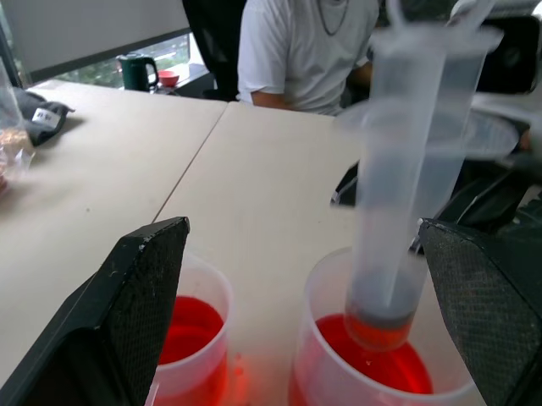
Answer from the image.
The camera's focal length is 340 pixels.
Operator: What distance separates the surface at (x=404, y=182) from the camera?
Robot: 11.3 cm
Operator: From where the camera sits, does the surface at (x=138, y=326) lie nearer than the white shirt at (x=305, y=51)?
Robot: yes
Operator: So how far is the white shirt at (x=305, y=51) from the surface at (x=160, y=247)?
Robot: 92.7 cm
